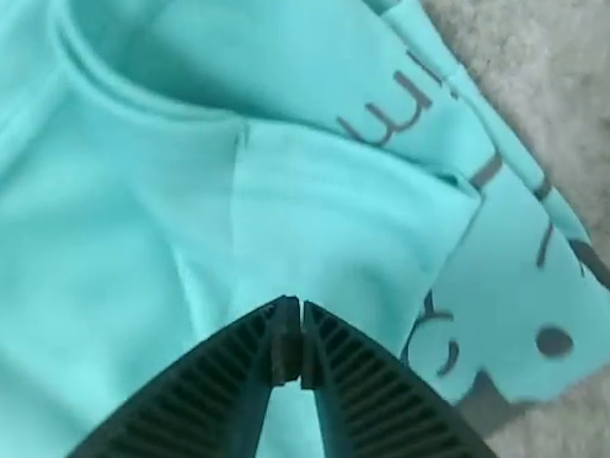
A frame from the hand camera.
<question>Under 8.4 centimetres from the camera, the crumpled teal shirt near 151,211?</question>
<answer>Nope</answer>
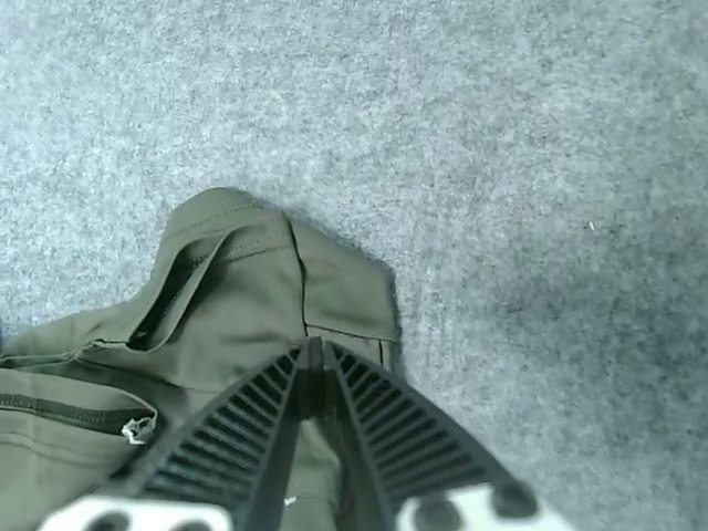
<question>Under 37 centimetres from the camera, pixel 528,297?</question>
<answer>Yep</answer>
